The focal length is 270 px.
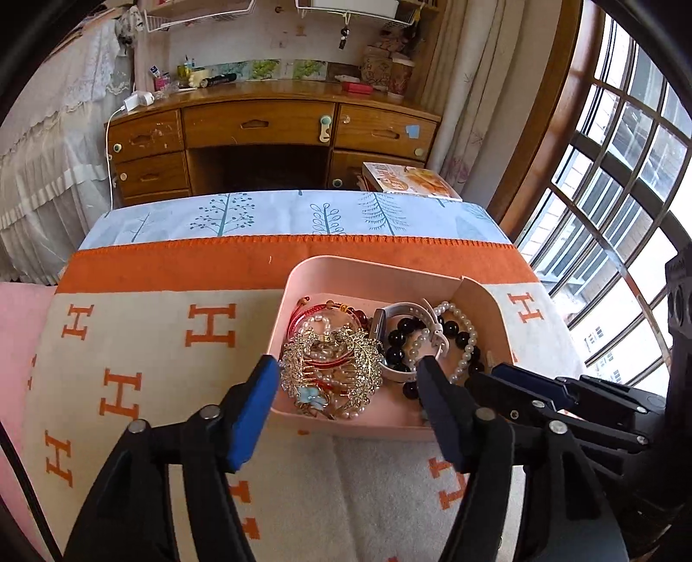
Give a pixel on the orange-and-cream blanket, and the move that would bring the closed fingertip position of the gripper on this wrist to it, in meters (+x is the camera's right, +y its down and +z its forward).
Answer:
(173, 329), offset (-0.149, -0.004, 0.066)

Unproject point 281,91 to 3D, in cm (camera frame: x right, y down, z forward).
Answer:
(-19.5, -63.2, 63.8)

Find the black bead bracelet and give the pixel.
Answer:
(398, 346)

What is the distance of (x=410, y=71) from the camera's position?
28.04 inches

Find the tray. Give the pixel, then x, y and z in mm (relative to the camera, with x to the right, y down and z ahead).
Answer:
[303,277], at (-33, -13, 212)

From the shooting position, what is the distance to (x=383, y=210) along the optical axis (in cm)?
35.7

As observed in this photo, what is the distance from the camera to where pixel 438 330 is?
0.191 m

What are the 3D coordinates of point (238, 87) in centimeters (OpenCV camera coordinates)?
(-39.3, -77.0, 71.1)

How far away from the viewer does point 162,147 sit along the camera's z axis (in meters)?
0.638

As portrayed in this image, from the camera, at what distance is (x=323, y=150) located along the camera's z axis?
2.776 ft

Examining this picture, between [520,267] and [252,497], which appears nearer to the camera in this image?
[252,497]

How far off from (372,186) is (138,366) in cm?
62.8

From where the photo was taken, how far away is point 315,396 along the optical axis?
17.3cm

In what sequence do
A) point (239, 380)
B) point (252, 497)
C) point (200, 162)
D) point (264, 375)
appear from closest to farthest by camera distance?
point (264, 375) < point (252, 497) < point (239, 380) < point (200, 162)

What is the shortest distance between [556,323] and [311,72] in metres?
1.329

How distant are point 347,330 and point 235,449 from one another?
136mm

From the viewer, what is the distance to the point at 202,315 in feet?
0.692

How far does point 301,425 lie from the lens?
151 mm

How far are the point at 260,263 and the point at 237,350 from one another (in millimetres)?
96

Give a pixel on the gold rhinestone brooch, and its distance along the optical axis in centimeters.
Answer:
(333, 368), 18.2 centimeters

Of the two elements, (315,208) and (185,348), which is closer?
(185,348)
